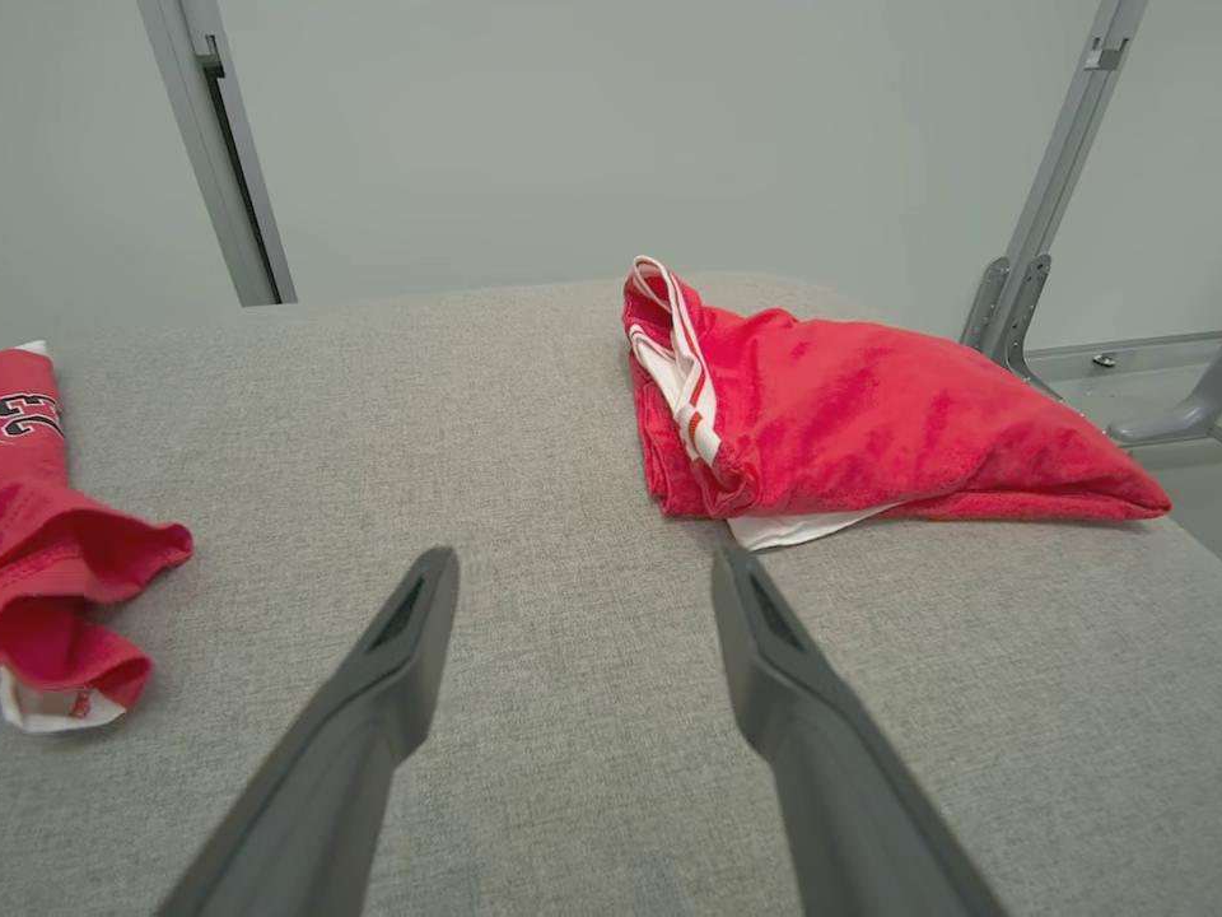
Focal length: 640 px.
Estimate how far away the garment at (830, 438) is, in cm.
25.8
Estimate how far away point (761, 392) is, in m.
0.261
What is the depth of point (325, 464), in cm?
25.7
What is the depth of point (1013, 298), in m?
0.941
